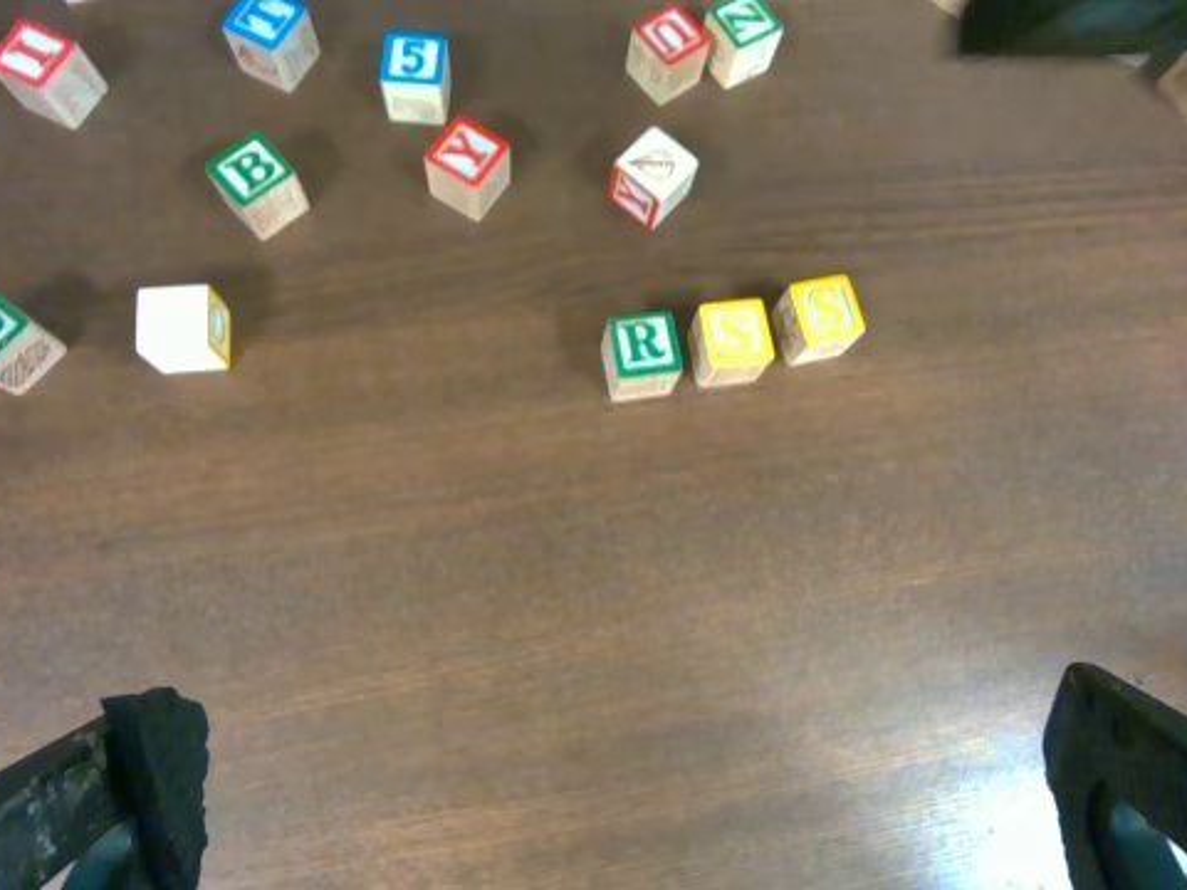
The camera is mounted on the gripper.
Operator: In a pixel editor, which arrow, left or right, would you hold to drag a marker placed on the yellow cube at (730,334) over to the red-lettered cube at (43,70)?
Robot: left
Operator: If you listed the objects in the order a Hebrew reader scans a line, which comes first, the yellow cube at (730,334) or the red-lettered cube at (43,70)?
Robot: the yellow cube
